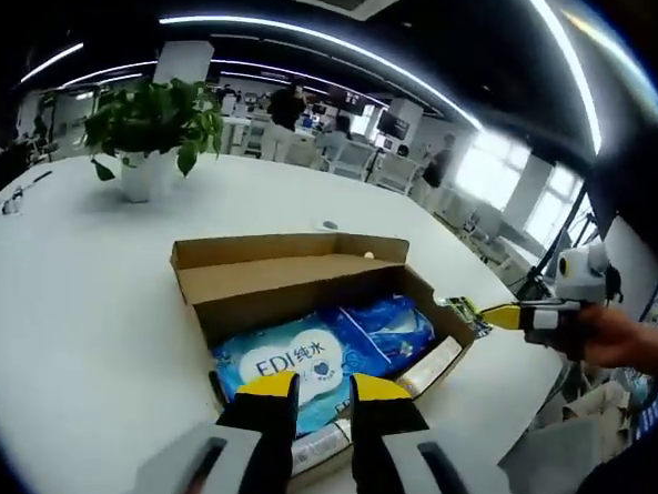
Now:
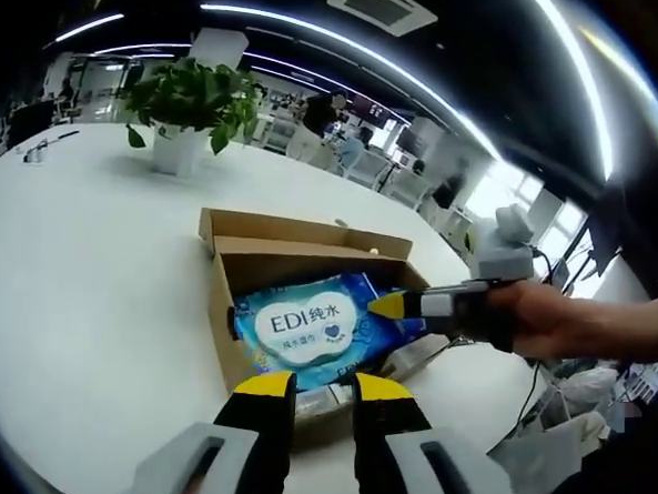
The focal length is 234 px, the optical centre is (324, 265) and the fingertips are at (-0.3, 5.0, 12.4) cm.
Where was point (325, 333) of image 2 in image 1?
[314, 371]
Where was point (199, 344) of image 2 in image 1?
[182, 395]
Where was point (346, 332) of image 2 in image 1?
[335, 368]
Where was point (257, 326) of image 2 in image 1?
[243, 374]
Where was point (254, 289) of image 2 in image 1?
[233, 334]
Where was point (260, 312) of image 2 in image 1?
[243, 359]
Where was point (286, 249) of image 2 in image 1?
[266, 280]
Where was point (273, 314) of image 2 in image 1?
[257, 359]
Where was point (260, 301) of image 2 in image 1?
[241, 347]
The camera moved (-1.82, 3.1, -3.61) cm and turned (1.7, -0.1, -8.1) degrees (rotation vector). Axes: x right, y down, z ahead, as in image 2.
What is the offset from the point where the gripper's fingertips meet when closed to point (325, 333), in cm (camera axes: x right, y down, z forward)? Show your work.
In image 1: (314, 371)
Lens distortion: too large to triangulate
Estimated depth: about 23.7 cm
Right of the camera: about 0.0 cm
Down from the camera: about 7.1 cm
From the fingertips = (right, down, depth) - fingertips = (0.0, 7.1, 23.7) - (-0.3, 5.0, 12.4) = (0.3, 2.1, 11.3) cm
Would closing now pinch that exact spot? no
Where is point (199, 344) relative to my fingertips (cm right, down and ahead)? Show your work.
In image 1: (182, 395)
Lens distortion: too large to triangulate
Estimated depth: about 20.8 cm
Right of the camera: about -13.0 cm
Down from the camera: about 8.3 cm
From the fingertips = (right, down, depth) - fingertips = (-13.0, 8.3, 20.8) - (-0.3, 5.0, 12.4) = (-12.7, 3.3, 8.4) cm
Would closing now pinch that exact spot? no
